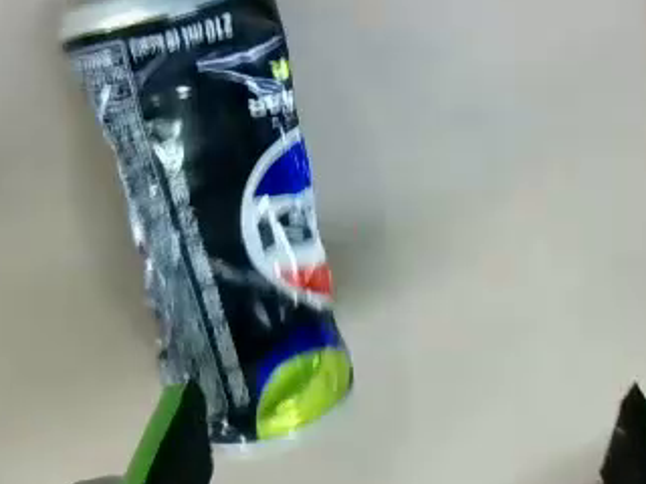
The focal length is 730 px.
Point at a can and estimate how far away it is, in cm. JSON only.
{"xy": [180, 61], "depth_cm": 14.9}
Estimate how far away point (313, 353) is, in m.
0.178
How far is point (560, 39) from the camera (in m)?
0.225
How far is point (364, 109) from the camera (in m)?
0.212
